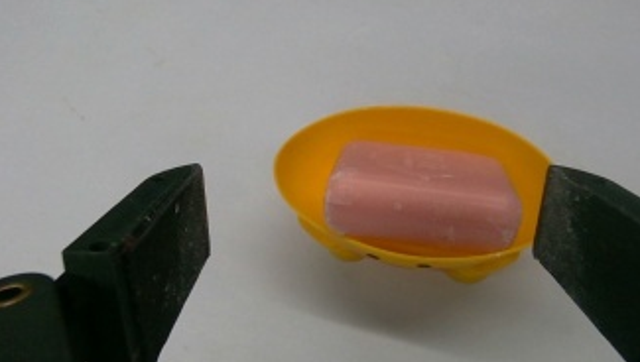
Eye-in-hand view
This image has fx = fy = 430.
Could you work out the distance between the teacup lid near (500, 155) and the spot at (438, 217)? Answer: The camera can't see the teacup lid from here.
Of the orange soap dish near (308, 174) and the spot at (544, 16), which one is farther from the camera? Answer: the spot at (544, 16)
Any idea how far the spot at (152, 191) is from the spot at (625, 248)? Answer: about 3.4 in
